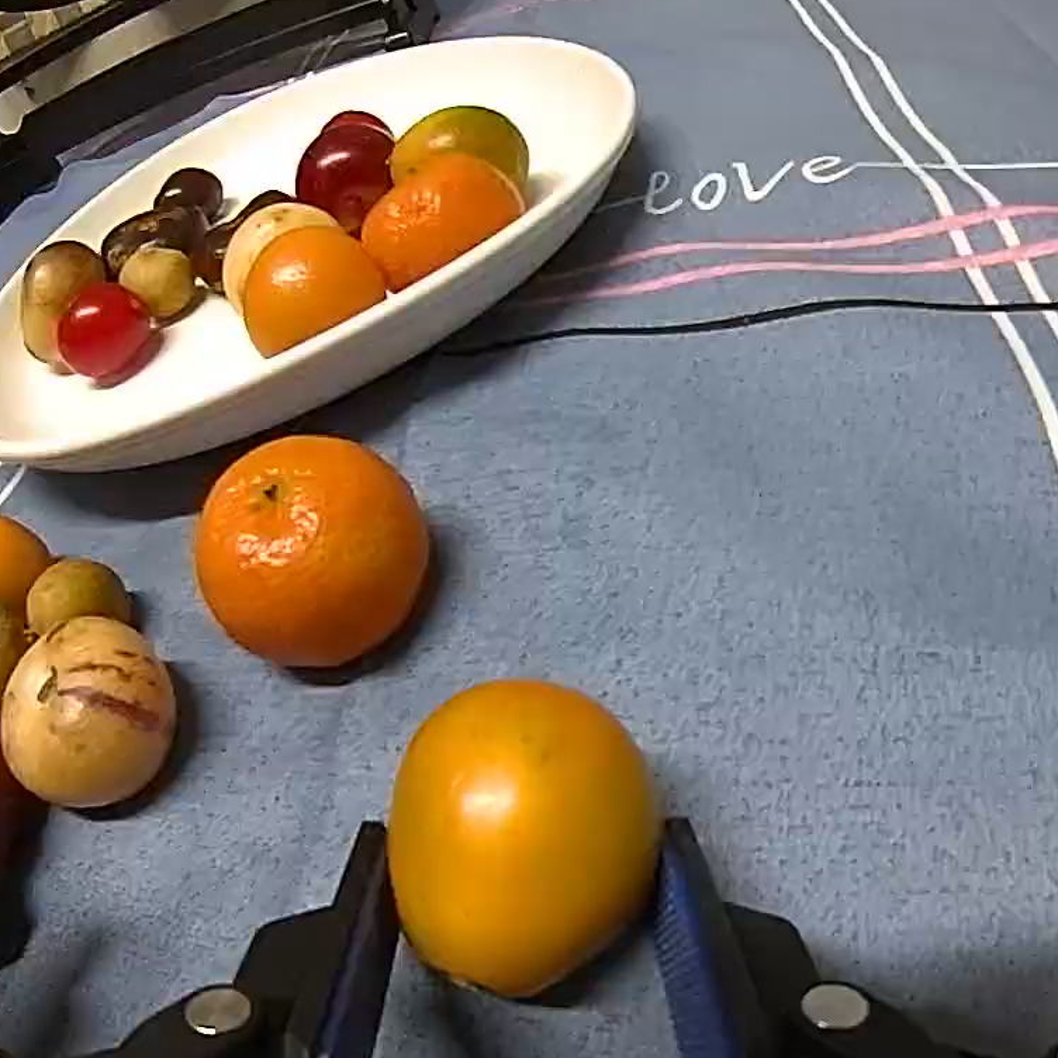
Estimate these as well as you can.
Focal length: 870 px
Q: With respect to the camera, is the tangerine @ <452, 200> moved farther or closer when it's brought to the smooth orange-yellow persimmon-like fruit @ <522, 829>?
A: Closer.
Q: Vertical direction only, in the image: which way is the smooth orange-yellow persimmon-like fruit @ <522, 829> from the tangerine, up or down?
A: Down.
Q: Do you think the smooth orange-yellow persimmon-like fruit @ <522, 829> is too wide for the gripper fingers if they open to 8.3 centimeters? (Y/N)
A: N.
